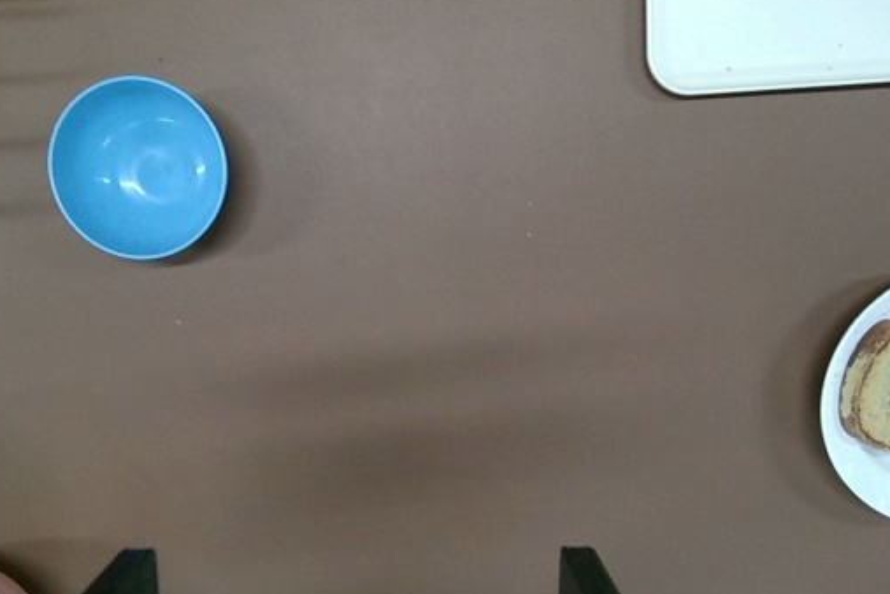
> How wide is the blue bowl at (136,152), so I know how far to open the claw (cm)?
13.5cm
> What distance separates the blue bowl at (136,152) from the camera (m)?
0.542m
